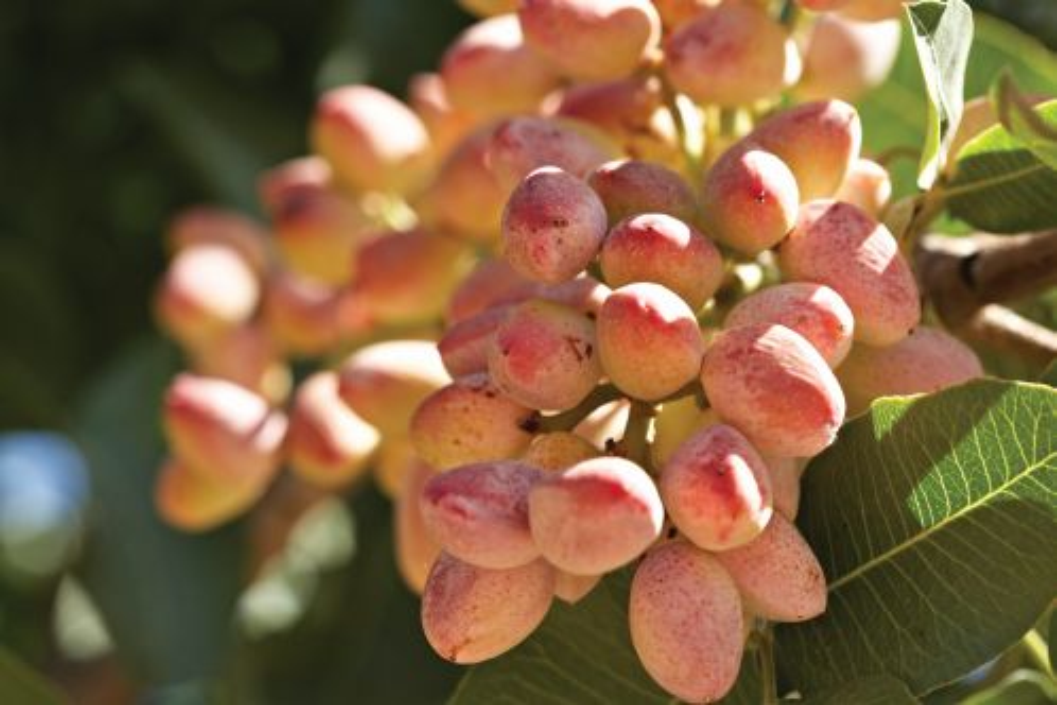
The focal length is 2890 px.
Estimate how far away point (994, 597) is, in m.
0.419
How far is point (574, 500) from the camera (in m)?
0.399
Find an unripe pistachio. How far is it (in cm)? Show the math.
Position in the image: (773, 389)
Endpoints: (714, 338), (833, 438)
Apparent size = sqrt((833 - 714)^2 + (438 - 338)^2) = 155 px
True size: about 2.2 cm
Depth = focal length * true size / apparent size = 2890 * 2.2 / 155 = 41.0 cm
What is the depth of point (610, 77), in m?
0.477
